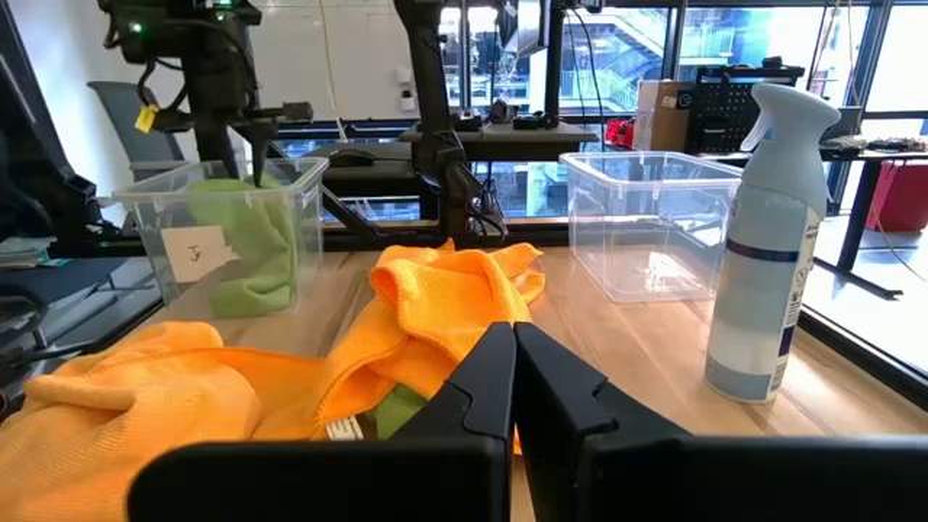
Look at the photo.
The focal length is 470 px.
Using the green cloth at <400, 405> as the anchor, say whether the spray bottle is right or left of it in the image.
Right.
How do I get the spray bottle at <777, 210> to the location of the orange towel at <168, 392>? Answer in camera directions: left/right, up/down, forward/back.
Left by 41 centimetres; down by 12 centimetres; back by 3 centimetres.
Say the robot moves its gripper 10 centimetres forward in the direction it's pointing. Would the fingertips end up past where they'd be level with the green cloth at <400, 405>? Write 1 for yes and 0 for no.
0
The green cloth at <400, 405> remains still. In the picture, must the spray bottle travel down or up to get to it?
Down.
